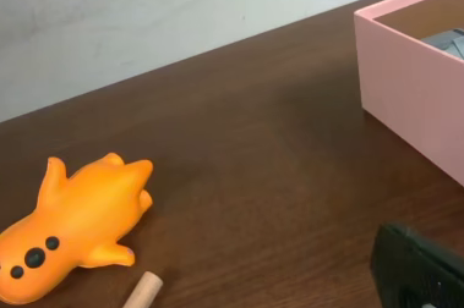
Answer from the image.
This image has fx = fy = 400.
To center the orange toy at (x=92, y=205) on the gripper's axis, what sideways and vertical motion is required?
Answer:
left by 7.3 centimeters and down by 13.5 centimeters
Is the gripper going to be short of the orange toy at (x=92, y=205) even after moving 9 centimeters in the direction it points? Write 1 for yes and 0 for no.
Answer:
1
